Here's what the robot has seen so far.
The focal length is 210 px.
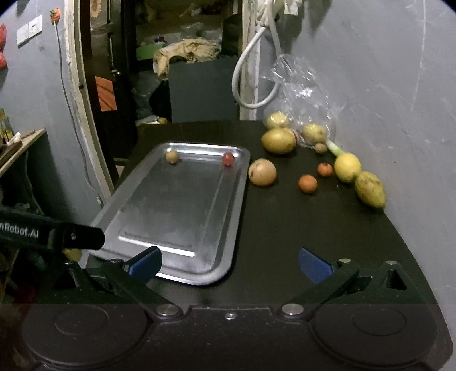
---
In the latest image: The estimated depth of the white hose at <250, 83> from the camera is 76.3 centimeters.
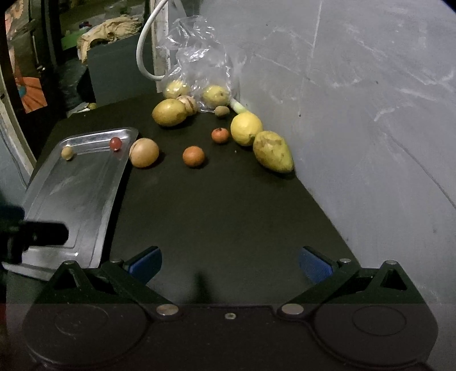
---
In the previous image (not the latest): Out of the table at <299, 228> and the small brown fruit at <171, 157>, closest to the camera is the table.
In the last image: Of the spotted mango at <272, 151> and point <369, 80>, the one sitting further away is the spotted mango at <272, 151>.
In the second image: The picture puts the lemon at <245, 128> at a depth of 32.3 centimeters.
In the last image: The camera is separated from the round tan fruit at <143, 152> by 29.5 centimeters.
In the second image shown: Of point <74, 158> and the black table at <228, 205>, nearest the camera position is the black table at <228, 205>.
